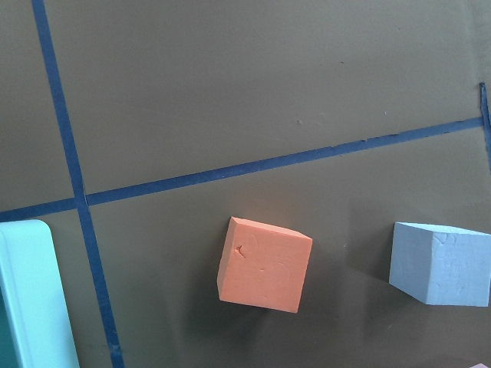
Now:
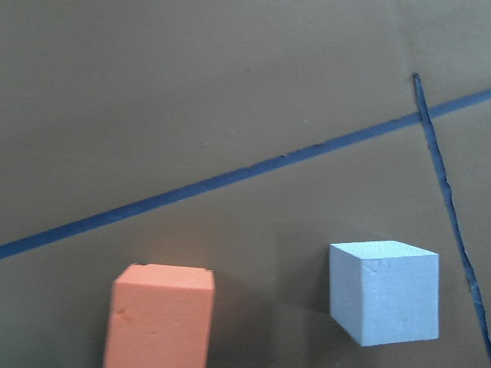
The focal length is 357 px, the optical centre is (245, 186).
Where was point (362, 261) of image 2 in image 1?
[433, 233]
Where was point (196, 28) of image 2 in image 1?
[304, 23]
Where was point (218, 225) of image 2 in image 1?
[303, 193]
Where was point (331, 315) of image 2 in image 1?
[389, 283]
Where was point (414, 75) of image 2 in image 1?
[481, 84]
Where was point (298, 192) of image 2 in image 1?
[373, 174]
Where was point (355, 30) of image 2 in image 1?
[436, 40]
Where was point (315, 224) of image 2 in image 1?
[384, 203]
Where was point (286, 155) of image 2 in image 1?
[367, 140]
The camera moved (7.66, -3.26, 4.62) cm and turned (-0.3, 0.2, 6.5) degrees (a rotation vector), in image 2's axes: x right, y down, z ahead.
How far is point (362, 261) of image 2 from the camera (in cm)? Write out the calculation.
In image 1: (433, 233)
Lens distortion: small
With the camera's turn undone = (433, 233) rotated by (0.3, -0.2, -6.5) degrees = (435, 210)
Parallax in x = 435 - 362 = 73 px
Pixels from centre = 435 - 245 = 190 px
Depth = (focal length × move right - pixels from centre × move ahead) / parallax = (357 × 7.66 - 190 × 4.62) / 73 = (2734.62 - 877.8) / 73 = 1856.82 / 73 = 25.4 cm
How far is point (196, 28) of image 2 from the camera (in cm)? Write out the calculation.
In image 1: (304, 23)
Lens distortion: small
With the camera's turn undone = (304, 23) rotated by (0.3, -0.2, -6.5) degrees = (284, 15)
Parallax in x = 284 - 196 = 88 px
Pixels from centre = 284 - 245 = 39 px
Depth = (focal length × move right - pixels from centre × move ahead) / parallax = (357 × 7.66 - 39 × 4.62) / 88 = (2734.62 - 180.18) / 88 = 2554.44 / 88 = 29.0 cm
